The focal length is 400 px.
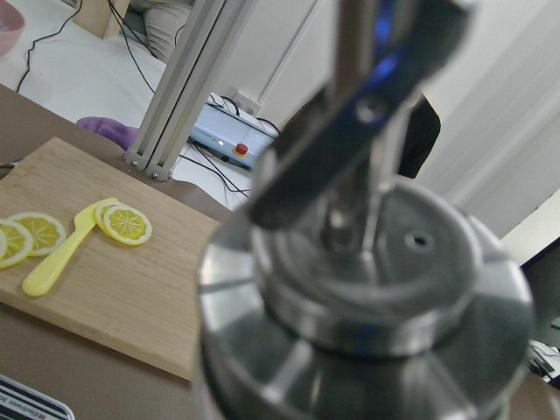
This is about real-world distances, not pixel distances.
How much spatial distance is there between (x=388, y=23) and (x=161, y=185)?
0.548 metres

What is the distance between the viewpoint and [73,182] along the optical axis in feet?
1.613

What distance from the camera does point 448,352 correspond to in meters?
0.098

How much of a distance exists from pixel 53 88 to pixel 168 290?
2.010 ft

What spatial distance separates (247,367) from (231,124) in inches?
40.06

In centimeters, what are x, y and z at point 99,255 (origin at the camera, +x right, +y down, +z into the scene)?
(-19.5, 5.0, 43.3)

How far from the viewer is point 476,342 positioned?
0.325 ft

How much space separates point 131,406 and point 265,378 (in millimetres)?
317

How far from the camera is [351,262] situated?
0.110 meters

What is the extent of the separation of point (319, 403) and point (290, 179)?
5.1cm

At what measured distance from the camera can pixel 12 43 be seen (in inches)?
29.96

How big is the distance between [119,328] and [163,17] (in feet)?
4.127

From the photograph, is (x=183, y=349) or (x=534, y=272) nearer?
(x=183, y=349)

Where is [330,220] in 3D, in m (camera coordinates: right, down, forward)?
(0.013, 0.003, 0.108)

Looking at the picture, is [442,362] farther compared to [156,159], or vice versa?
[156,159]

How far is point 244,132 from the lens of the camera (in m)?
1.077

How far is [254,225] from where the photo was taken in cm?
10.5

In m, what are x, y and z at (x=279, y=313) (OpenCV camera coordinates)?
(0.000, 0.027, 0.104)

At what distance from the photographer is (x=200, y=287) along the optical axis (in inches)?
4.36

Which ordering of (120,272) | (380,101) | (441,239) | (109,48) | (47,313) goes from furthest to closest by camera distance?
(109,48) → (120,272) → (47,313) → (441,239) → (380,101)

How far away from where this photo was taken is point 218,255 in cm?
12.0

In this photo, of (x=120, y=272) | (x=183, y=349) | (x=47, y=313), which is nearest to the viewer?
(x=47, y=313)

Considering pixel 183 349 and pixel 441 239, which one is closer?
pixel 441 239
